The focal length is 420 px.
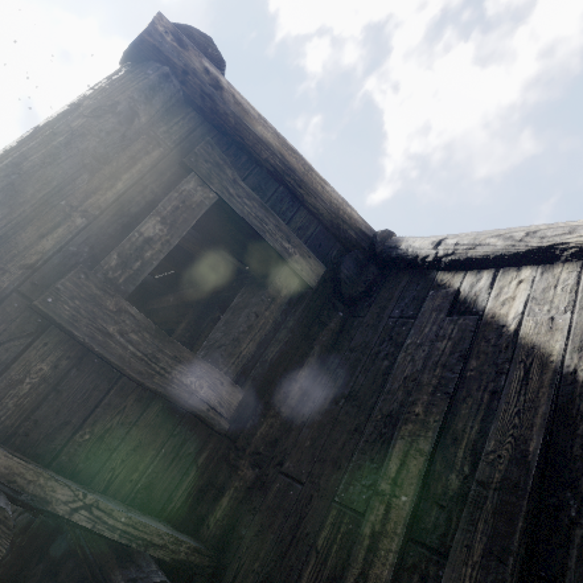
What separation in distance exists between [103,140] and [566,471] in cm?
271

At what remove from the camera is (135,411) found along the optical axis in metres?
2.32

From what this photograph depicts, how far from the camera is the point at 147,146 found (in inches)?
103

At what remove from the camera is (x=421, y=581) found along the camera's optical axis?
1.70 metres

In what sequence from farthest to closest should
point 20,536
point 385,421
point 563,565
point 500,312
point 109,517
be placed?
point 20,536, point 500,312, point 385,421, point 109,517, point 563,565

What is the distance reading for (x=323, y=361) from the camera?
3.22m

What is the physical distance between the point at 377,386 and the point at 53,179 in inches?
86.7

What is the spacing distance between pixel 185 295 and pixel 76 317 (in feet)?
12.4

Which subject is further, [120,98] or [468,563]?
[120,98]

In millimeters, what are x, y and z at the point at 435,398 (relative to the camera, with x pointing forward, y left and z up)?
(2304, -757, -579)

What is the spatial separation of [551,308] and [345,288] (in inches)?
60.3

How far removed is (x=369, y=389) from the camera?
2.70 m

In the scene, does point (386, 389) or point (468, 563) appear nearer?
point (468, 563)

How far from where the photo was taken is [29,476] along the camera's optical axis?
5.76 feet

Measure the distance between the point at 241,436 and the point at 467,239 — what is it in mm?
2113

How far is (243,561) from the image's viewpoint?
222 centimetres

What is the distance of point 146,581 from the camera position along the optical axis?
1914 mm

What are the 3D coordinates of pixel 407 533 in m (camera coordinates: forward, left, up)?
(1.86, -0.51, -1.08)

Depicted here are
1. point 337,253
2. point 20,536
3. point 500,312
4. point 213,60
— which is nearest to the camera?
point 500,312

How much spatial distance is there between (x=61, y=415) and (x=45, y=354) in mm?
326

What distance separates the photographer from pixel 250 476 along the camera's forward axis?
2.65m

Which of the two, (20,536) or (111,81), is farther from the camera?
(20,536)

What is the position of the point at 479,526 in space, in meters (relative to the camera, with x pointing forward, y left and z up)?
(1.65, -0.72, -0.92)
